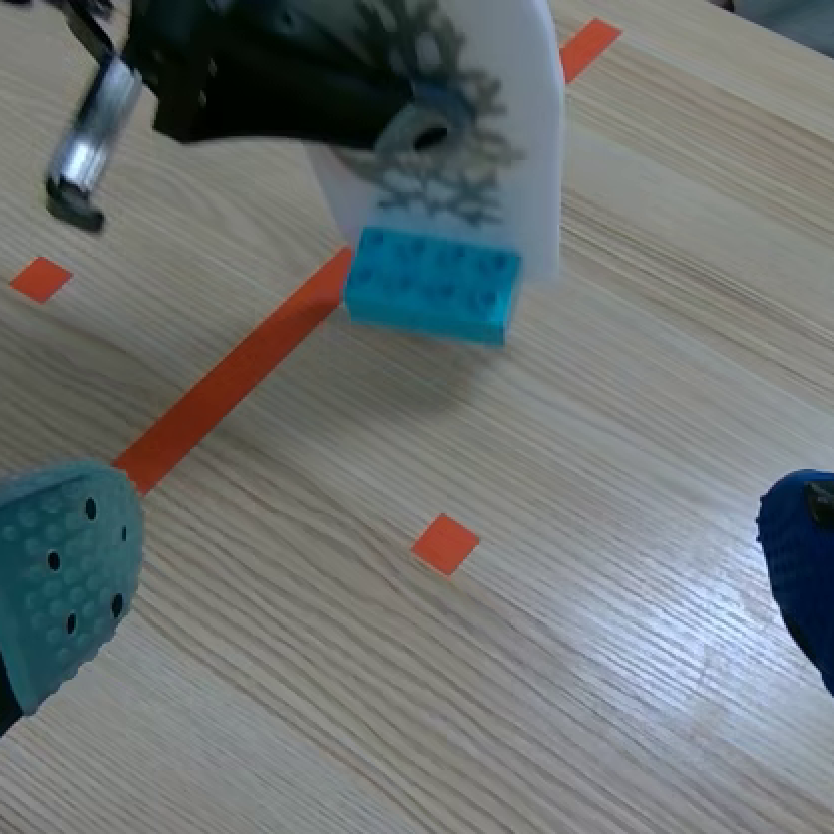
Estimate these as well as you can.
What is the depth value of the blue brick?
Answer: Estimated at 0.30 metres.
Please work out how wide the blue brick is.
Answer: My estimate is 0.04 metres.
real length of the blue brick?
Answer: I'd put the blue brick at 0.06 metres.
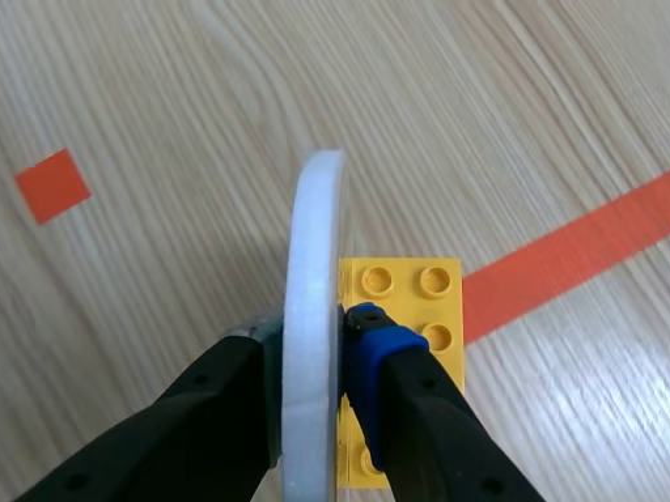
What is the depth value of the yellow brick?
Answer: Estimated at 0.15 metres.
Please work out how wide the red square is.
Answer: My estimate is 0.02 metres.
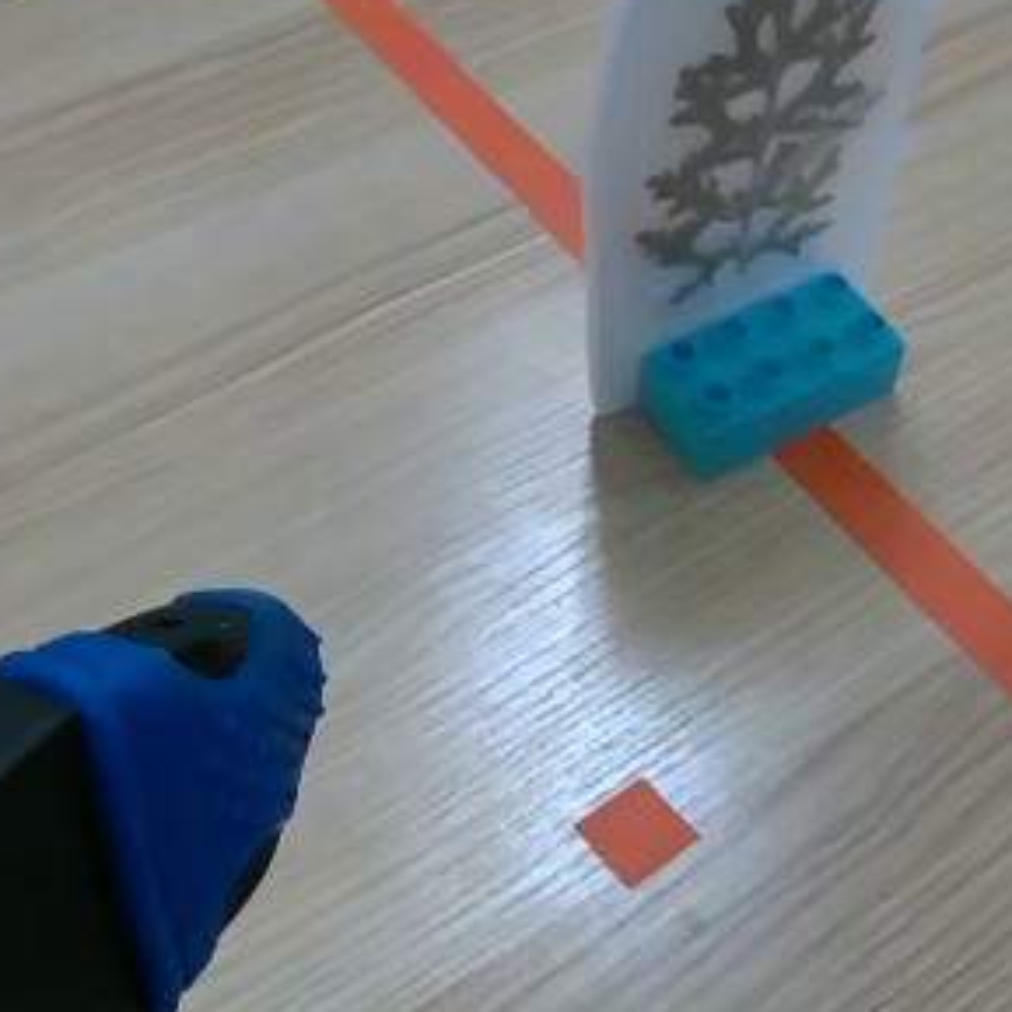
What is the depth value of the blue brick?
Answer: Estimated at 0.35 metres.
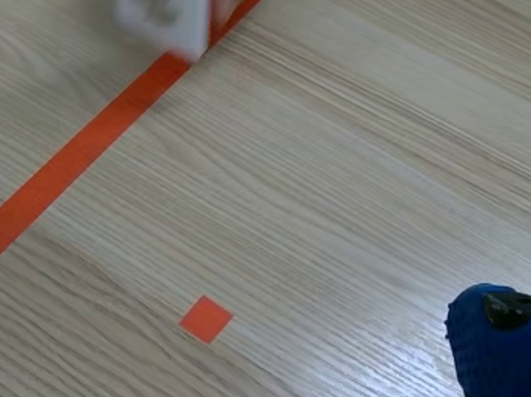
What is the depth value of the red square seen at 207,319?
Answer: Estimated at 0.30 metres.
